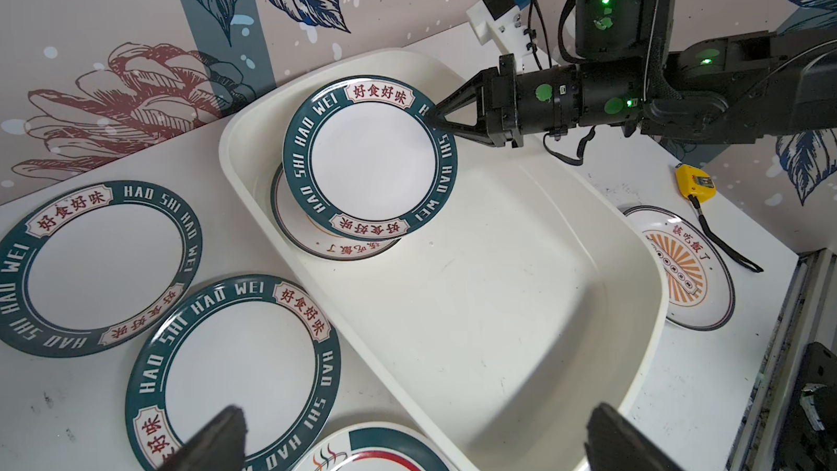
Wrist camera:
To blur out the lettered plate @ [245, 349] for privacy, which half of the image can stay sharp, right or left?

right

From the point of view of a person staring straight into this camera, is the lettered plate @ [245, 349] toward their right or left?

right

